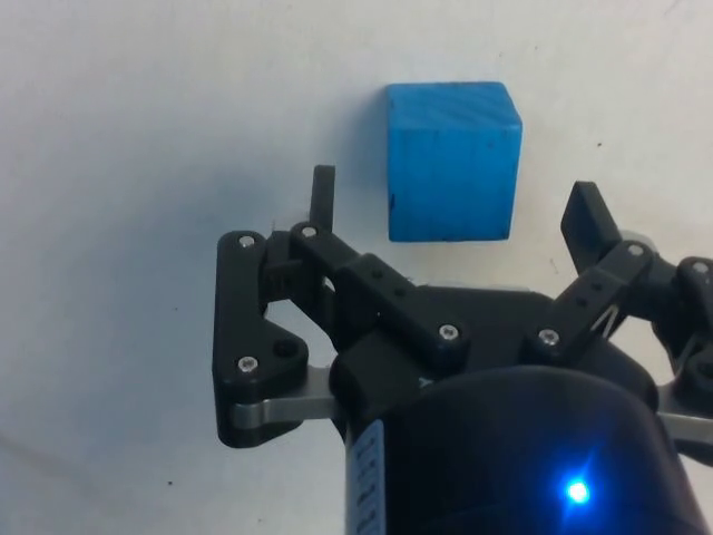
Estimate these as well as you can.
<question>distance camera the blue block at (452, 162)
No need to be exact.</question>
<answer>It's roughly 26 centimeters from the lens.</answer>
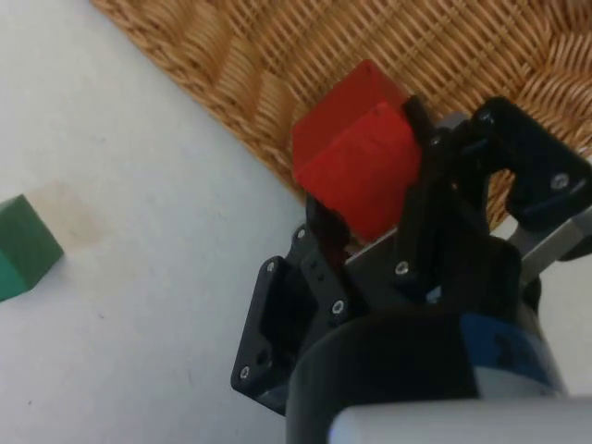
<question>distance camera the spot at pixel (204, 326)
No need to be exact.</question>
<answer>It's roughly 42 centimeters from the lens.</answer>
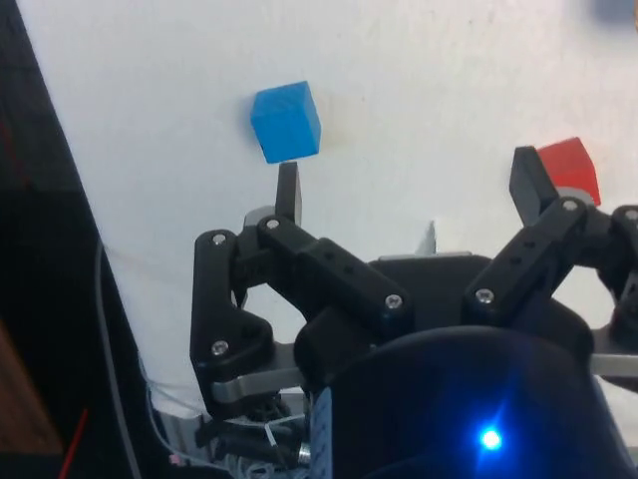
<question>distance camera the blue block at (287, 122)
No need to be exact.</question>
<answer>It's roughly 53 centimeters from the lens.</answer>
